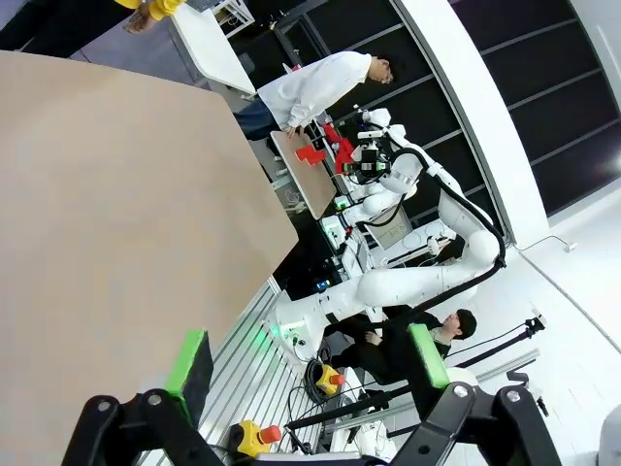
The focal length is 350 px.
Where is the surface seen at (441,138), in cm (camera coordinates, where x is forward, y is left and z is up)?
(362.8, -146.9, 111.6)

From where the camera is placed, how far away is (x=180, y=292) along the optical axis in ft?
1.813

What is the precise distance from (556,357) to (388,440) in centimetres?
175.3

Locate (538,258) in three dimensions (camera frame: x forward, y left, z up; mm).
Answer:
(3342, -2531, -220)

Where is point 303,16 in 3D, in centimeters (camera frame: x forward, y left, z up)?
(341.4, 7.3, 249.8)

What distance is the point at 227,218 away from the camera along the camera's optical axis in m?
0.818

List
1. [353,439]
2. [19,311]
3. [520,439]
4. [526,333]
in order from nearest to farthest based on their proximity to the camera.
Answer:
[520,439] → [19,311] → [526,333] → [353,439]

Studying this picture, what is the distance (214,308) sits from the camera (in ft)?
2.038

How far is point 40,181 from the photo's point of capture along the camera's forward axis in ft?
1.189

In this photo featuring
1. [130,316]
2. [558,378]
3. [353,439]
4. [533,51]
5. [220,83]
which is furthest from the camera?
[533,51]

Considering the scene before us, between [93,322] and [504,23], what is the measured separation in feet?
14.510

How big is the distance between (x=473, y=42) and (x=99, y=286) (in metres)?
4.119

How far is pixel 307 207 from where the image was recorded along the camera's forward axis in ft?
6.725

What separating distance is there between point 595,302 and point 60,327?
11.176 ft

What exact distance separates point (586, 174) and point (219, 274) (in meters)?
4.652

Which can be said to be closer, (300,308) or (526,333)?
(526,333)

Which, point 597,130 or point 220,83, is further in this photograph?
point 597,130

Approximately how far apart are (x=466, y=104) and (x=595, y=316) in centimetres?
247.7

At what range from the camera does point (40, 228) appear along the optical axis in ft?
1.118

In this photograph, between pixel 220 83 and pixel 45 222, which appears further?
pixel 220 83

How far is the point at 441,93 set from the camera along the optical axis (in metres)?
3.465

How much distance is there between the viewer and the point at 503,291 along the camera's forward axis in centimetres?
325.1

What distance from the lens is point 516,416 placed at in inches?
3.10
